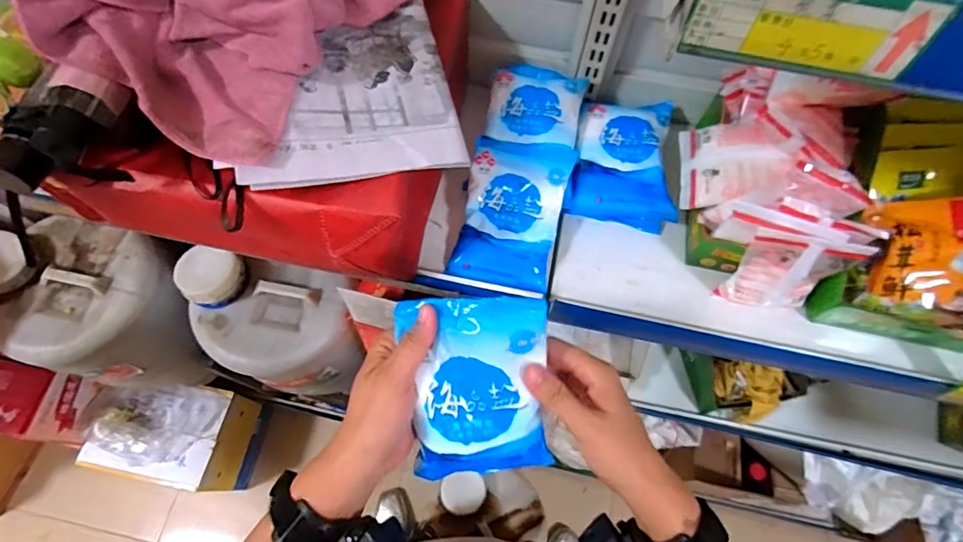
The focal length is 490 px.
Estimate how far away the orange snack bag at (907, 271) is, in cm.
49.5
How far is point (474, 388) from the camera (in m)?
0.347
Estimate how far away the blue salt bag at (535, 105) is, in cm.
58.2
